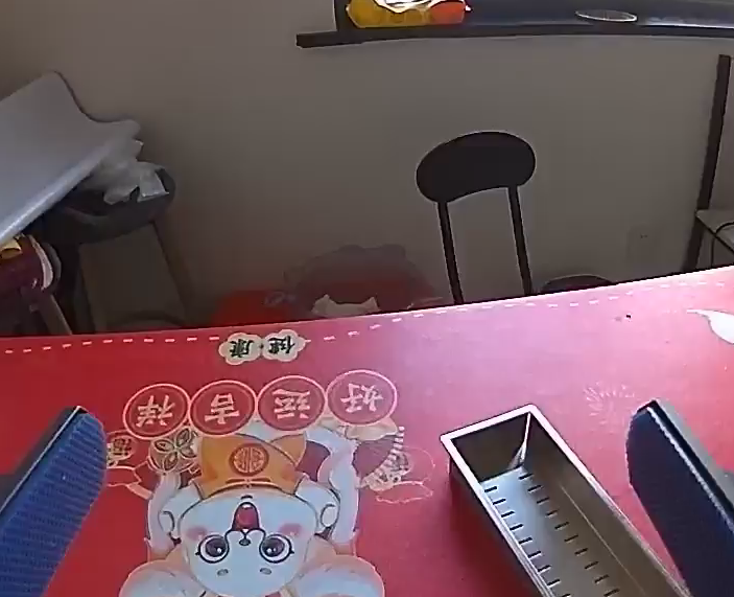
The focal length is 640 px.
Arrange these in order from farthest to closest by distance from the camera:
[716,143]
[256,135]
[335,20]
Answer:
[716,143] → [256,135] → [335,20]

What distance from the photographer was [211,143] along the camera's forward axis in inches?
53.78

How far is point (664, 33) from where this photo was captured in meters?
1.32

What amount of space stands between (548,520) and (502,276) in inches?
44.80

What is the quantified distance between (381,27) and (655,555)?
1.14m

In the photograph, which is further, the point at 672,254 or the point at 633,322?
the point at 672,254

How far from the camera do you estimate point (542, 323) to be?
75.6cm

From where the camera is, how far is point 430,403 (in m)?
0.66

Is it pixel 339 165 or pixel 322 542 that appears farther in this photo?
pixel 339 165

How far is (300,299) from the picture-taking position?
144.3 cm

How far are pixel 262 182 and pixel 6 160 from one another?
0.57 meters

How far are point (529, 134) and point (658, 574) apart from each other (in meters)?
1.18

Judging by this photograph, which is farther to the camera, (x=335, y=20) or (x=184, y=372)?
(x=335, y=20)

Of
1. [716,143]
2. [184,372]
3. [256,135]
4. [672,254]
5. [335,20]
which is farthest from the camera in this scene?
[672,254]

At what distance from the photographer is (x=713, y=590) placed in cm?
8.0

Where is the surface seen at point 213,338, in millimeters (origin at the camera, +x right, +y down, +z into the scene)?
(-185, 50, 767)

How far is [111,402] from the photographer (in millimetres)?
672

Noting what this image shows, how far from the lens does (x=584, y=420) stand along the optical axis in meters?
0.62

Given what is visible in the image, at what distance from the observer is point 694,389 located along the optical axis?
2.082ft

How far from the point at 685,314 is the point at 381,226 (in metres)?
0.87

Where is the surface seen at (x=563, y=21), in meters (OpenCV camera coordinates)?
(0.443, -0.608, 1.295)

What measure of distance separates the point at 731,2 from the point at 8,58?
6.108ft

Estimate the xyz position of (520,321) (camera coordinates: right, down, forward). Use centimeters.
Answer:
(18.4, 3.0, 76.3)
